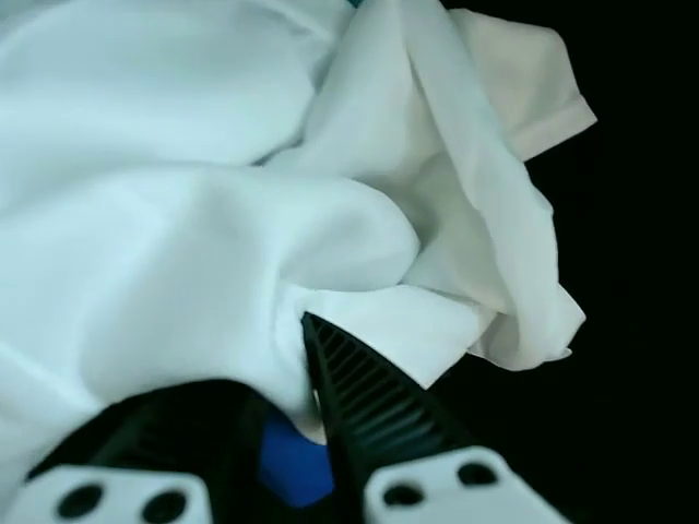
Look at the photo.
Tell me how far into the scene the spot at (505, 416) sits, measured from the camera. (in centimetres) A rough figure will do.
It's about 25 centimetres away.
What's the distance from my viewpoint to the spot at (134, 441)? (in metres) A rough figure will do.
Roughly 0.10 metres from the viewpoint.
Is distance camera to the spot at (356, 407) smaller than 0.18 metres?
Yes.
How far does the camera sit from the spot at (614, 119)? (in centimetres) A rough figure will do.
It's about 27 centimetres away.
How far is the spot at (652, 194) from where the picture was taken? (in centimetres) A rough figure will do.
26 centimetres or so.
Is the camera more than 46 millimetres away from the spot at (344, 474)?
Yes.
